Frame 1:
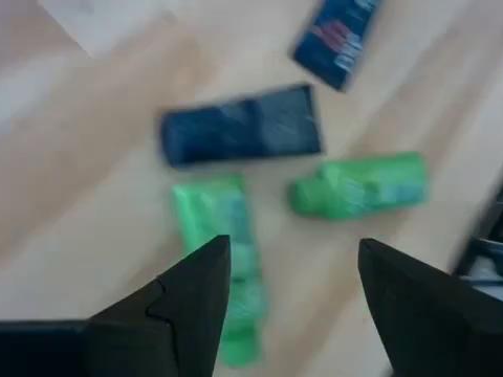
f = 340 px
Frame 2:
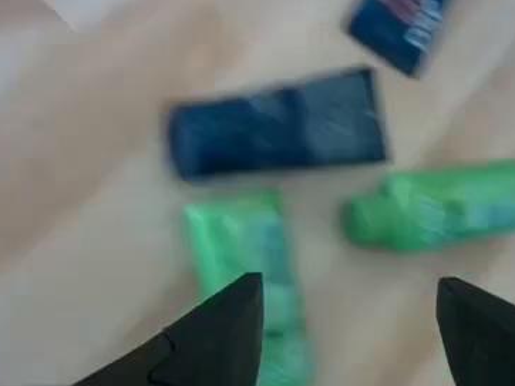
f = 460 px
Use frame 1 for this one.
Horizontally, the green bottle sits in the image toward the right.
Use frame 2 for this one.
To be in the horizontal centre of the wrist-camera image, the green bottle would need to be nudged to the left.
